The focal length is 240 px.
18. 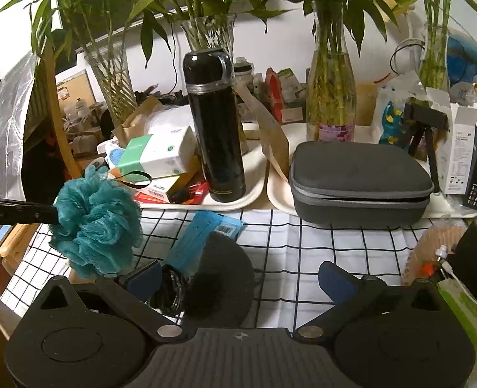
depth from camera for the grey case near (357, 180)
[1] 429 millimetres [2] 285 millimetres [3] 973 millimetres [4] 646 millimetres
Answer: 2
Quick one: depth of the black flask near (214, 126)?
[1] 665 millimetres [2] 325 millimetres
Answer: 2
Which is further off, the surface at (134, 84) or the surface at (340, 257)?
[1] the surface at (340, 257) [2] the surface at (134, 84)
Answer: 2
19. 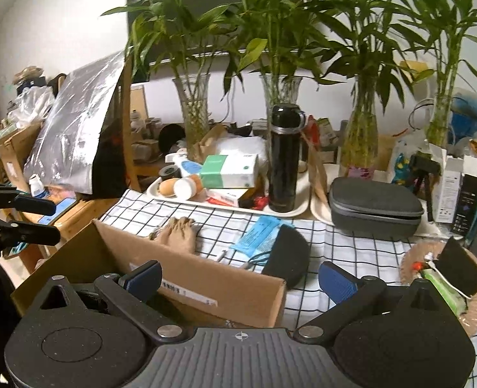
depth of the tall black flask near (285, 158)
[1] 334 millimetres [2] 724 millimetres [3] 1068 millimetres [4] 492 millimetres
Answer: 4
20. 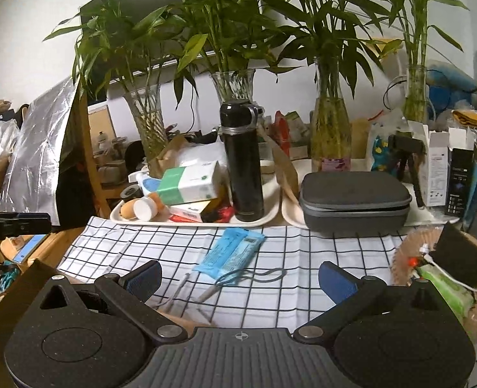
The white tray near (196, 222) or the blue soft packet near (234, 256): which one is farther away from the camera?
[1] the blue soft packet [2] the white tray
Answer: 2
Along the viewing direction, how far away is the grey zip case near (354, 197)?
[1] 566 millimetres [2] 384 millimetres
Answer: 2
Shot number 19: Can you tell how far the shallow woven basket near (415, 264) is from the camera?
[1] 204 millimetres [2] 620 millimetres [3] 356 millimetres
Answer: 3
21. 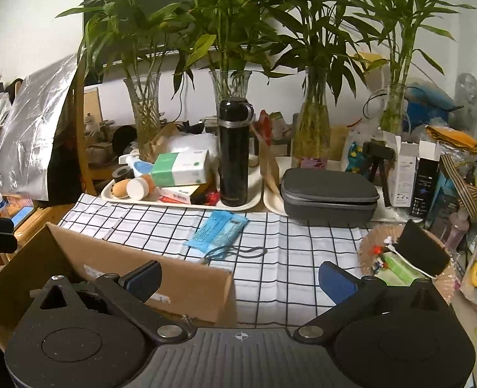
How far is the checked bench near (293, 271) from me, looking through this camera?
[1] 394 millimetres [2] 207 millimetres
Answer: 1
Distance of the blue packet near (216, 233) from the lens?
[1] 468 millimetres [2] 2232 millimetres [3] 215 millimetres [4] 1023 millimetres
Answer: 1
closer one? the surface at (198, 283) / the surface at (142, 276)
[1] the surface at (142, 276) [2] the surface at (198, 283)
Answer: 1
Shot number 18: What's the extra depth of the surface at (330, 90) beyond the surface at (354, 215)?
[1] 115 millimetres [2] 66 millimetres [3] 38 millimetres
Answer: 1
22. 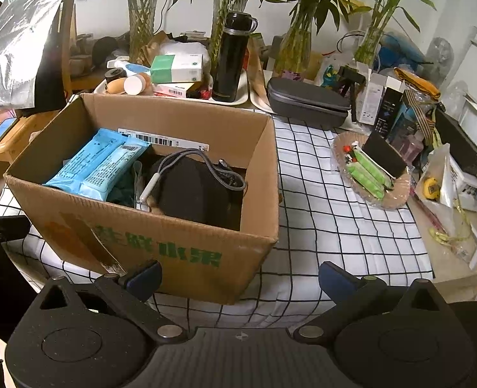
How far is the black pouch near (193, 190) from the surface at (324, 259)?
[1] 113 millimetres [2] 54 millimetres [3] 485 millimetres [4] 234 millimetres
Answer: 4
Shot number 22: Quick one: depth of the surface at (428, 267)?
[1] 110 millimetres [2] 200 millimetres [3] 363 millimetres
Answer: 3
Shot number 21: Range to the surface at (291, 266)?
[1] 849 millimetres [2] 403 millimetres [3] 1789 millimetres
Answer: 2
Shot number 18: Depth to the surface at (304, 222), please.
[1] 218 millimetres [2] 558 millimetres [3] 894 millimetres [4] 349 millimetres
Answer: 4
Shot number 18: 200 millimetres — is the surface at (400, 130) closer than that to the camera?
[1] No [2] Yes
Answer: 1
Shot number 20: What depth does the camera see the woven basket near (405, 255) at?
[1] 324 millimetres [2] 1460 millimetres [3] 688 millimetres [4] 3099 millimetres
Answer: 1
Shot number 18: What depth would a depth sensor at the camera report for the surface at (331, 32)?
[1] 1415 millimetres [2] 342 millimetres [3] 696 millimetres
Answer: 2
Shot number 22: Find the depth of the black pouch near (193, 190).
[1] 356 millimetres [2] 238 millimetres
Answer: 2
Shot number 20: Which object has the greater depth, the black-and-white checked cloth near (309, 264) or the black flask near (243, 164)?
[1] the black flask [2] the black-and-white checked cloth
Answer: 1
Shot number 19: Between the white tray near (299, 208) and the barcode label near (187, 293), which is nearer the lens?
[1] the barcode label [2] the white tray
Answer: 1
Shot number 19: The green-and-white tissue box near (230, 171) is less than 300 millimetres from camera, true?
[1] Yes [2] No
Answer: 2
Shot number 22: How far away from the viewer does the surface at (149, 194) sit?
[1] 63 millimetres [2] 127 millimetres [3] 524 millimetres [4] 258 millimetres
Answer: 4
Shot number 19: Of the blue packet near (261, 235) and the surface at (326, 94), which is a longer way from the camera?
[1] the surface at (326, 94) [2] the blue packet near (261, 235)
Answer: 1
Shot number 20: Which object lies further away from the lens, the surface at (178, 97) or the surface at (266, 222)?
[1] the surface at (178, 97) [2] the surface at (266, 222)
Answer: 1
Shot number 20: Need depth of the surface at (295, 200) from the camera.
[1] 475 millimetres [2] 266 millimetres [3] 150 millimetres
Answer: 1
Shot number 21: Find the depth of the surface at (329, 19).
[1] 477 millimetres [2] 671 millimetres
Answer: 1
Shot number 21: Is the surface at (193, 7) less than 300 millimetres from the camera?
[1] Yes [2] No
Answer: 2
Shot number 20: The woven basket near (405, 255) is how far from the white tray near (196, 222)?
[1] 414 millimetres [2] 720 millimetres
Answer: 1
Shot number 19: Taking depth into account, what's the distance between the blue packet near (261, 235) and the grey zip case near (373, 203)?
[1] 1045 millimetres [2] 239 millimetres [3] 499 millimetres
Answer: 2
